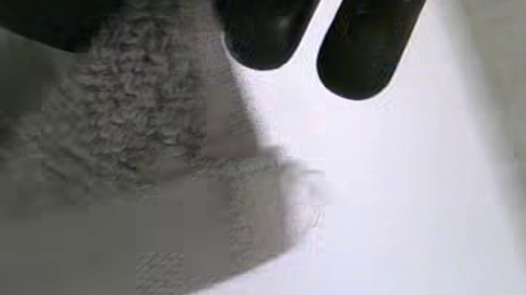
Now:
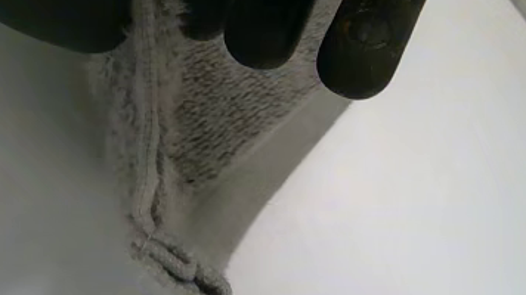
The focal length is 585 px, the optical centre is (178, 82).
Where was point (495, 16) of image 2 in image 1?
[492, 230]
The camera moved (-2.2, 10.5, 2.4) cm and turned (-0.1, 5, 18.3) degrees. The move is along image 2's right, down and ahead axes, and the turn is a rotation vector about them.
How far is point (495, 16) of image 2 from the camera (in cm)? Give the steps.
Match in image 1: (492, 230)
Lens distortion: small
Corrected for the turn = (492, 230) rotated by (0.1, -5, -18.3) degrees = (458, 129)
Shift in y = 129 − 16 = 113 px
Pixels from centre = 129 − 82 = 47 px
Depth = (focal length × move down − pixels from centre × move ahead) / shift = (585 × 10.5 − 47 × 2.4) / 113 = (6142.5 − 112.8) / 113 = 6029.7 / 113 = 53.4 cm
